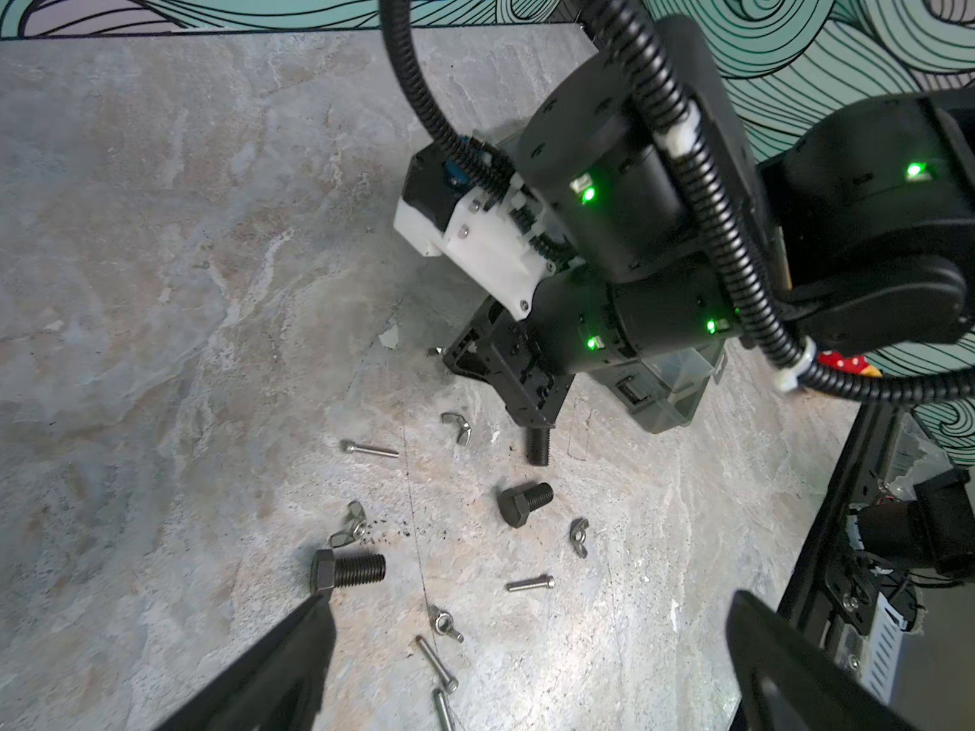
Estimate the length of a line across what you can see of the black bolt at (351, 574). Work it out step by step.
Real size ≈ 4.1 cm
Edges: (311, 570), (383, 578)
Apparent size = √((383 − 311)² + (578 − 570)²) = 72 px
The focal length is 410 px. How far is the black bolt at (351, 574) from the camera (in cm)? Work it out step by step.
Distance from the camera = focal length × real size ÷ apparent size = 410 × 4.1 ÷ 72 = 23.3 cm
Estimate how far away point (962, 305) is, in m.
0.13
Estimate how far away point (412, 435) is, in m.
0.31
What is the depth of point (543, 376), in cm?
23.6
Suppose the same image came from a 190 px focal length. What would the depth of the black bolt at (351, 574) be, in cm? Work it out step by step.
Distance from the camera = focal length × real size ÷ apparent size = 190 × 4.1 ÷ 72 = 10.8 cm
